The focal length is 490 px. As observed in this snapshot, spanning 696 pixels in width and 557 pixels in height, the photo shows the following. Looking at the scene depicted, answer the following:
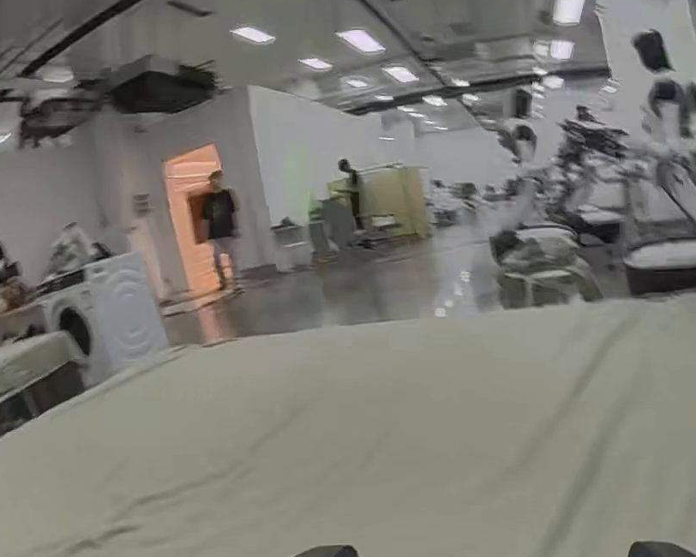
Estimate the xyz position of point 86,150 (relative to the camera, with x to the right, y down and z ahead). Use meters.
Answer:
(-4.551, -2.226, 7.645)

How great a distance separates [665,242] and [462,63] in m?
6.882

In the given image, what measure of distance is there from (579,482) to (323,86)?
906.5cm

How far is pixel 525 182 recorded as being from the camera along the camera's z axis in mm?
3823

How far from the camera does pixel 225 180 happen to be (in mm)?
7990

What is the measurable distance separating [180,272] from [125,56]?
3825 millimetres

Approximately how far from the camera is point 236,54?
8.863 metres

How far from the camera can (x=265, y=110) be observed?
311.40 inches

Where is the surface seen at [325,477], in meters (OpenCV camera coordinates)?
(-0.035, 0.235, 0.558)

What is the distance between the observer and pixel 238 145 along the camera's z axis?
25.650 ft

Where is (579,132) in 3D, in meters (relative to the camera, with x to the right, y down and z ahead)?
(1.150, -0.796, 2.270)

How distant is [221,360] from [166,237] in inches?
301.66

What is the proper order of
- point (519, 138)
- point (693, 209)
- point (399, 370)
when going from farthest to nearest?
1. point (519, 138)
2. point (693, 209)
3. point (399, 370)

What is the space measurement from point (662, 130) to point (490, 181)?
579.1cm

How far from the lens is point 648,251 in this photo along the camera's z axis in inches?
89.46

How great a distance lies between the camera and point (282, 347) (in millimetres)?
1263

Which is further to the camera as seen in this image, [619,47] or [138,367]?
[619,47]

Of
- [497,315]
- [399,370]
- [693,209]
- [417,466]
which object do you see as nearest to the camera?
[417,466]

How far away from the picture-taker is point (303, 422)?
0.739 meters

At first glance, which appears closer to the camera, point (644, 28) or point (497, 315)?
point (497, 315)

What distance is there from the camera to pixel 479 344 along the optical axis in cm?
92.3

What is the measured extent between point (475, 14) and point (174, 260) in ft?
22.029

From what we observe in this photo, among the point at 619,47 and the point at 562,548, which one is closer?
the point at 562,548
